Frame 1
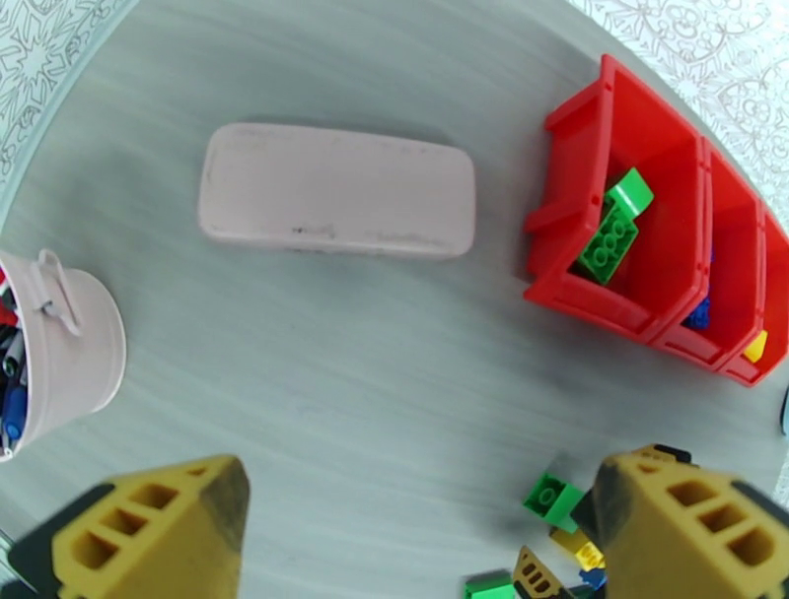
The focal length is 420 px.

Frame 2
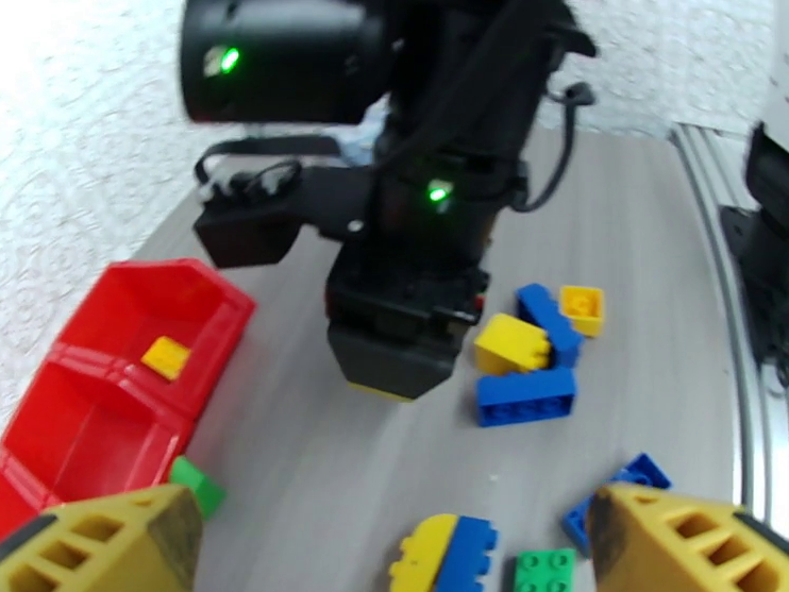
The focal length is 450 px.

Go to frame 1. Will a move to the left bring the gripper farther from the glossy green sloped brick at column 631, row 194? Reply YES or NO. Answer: YES
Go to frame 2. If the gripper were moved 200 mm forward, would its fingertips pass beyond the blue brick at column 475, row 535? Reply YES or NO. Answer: YES
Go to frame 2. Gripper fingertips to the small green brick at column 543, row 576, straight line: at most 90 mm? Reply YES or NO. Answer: NO
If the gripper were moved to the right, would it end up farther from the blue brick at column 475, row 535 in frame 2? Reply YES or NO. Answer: NO
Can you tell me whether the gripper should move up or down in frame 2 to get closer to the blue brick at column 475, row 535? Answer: Down
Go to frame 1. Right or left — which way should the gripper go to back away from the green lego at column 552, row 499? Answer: Left
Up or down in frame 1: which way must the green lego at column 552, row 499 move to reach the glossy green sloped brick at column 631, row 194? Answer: Up
